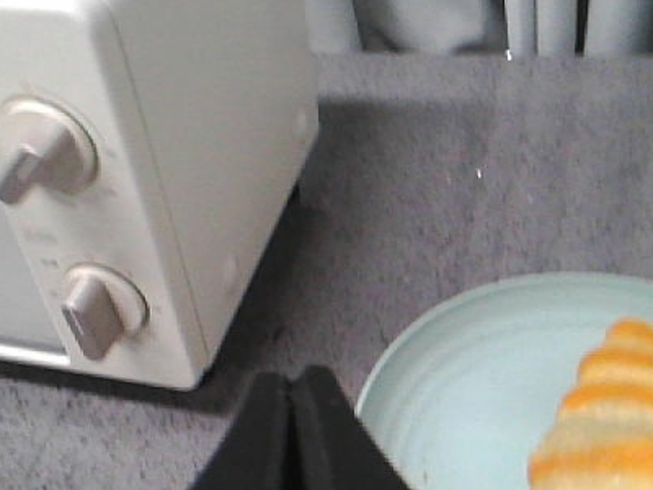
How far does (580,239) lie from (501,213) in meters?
0.046

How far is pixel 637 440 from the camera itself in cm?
28.6

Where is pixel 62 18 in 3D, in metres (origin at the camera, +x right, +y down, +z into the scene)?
(-0.080, -0.068, 0.238)

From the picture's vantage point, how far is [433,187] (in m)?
0.487

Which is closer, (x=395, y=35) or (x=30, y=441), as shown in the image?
(x=30, y=441)

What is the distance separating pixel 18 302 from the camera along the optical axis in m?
0.347

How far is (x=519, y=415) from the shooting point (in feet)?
1.158

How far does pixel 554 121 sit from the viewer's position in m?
0.526

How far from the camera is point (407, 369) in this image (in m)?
0.358

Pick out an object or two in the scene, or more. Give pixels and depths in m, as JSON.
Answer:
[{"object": "pale green plate", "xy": [472, 396], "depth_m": 0.362}]

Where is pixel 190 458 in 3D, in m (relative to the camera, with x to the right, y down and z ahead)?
(-0.060, 0.094, 0.356)

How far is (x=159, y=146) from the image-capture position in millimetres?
284

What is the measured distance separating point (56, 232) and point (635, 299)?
255 mm

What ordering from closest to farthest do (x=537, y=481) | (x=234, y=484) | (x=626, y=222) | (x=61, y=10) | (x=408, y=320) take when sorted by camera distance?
(x=234, y=484) → (x=61, y=10) → (x=537, y=481) → (x=408, y=320) → (x=626, y=222)

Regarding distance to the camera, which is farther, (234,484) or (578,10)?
(578,10)

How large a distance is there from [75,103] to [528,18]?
414mm

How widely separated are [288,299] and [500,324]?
0.364ft

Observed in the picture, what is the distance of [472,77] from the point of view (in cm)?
57.8
